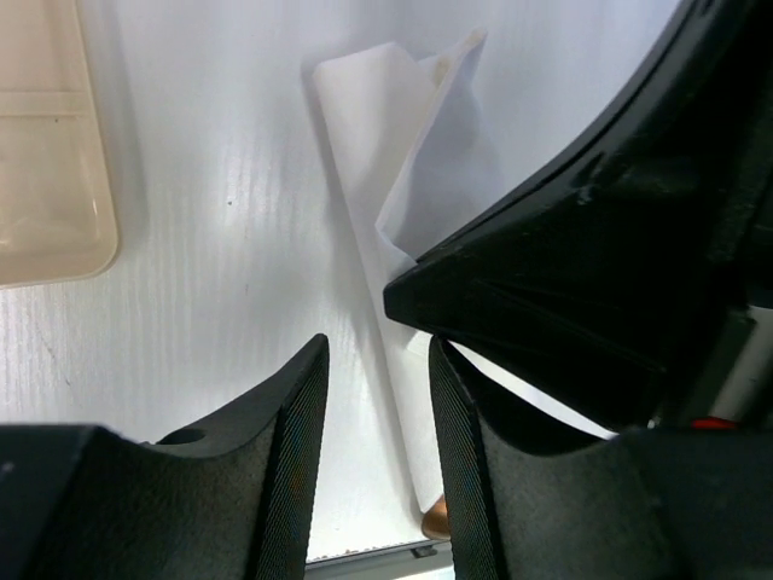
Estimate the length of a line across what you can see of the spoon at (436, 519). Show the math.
Real size ≈ 1.7 cm
Opposite edges: (436, 503), (436, 539)
Size in pixels = 539 - 503 = 36 px
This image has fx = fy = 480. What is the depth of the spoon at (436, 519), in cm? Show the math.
Distance = focal length × real size / size in pixels = 480 × 1.7 / 36 = 22.7 cm
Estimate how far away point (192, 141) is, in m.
0.162
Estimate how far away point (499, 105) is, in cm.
20.6
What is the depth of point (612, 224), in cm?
9.4
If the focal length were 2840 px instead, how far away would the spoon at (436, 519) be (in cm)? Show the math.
Distance = focal length × real size / size in pixels = 2840 × 1.7 / 36 = 134.1 cm
